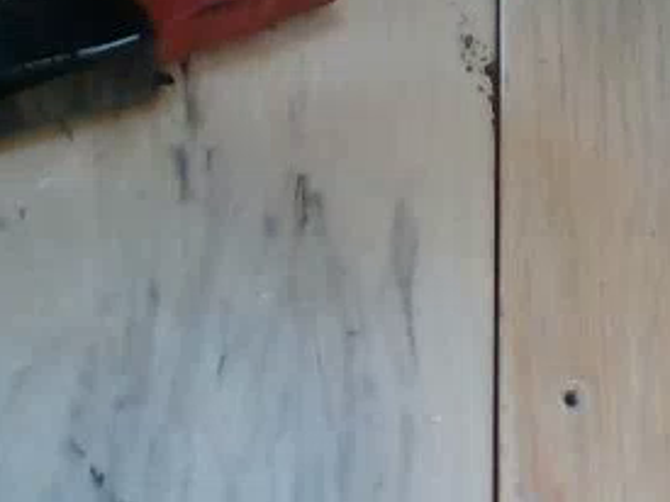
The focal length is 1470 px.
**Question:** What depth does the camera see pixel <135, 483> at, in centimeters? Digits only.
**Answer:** 29.8

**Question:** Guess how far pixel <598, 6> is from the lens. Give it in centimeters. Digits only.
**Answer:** 35.6

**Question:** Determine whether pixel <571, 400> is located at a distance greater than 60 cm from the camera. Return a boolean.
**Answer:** False

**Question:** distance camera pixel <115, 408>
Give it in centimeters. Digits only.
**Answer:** 30.5

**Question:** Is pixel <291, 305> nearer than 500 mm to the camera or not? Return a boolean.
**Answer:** True

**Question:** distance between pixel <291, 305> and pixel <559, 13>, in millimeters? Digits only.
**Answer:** 101

